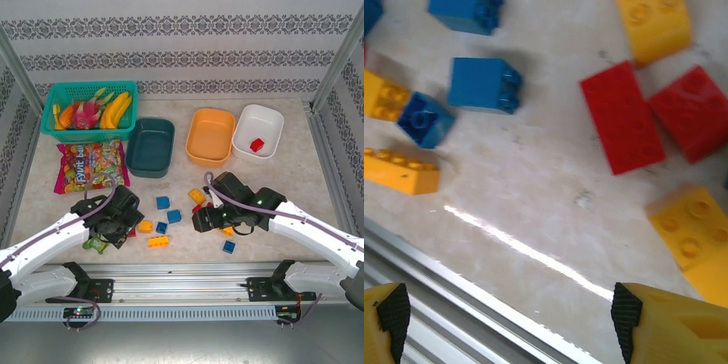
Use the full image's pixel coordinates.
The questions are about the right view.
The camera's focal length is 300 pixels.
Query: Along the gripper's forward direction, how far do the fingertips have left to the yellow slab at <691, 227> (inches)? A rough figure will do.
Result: 2 inches.
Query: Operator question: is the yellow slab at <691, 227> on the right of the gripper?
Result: Yes.
